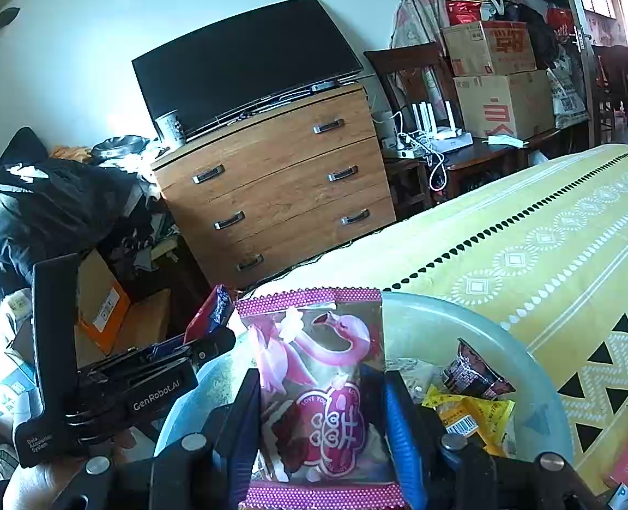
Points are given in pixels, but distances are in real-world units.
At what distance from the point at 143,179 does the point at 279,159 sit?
48.7 cm

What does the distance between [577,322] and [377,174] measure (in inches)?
37.54

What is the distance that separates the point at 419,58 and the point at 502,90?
443 millimetres

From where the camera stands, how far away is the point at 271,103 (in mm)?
1102

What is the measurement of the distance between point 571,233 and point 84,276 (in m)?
1.169

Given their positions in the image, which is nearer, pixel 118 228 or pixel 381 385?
pixel 381 385

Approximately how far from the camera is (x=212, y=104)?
111.2 centimetres

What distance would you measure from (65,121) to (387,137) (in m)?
1.426

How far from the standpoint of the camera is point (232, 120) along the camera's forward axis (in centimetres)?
106.1

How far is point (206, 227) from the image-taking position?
1103 millimetres

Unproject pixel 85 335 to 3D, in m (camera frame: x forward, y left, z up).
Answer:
(0.715, 0.605, -0.193)

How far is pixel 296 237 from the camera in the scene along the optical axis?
121.9 centimetres

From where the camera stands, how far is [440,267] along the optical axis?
0.534 meters

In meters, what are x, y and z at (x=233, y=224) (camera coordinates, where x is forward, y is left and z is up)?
(1.129, 0.276, 0.109)

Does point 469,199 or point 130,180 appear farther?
point 130,180

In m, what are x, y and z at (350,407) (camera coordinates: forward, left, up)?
(0.098, -0.012, -0.048)

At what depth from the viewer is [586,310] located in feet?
1.183

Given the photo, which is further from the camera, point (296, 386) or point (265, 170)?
point (265, 170)

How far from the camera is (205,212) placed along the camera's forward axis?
3.548ft

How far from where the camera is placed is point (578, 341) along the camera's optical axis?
33.0 centimetres

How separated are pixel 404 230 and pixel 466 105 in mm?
1144

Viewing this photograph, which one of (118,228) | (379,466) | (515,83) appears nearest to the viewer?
(379,466)

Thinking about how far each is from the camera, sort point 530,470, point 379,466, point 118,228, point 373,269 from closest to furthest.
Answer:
point 530,470, point 379,466, point 373,269, point 118,228
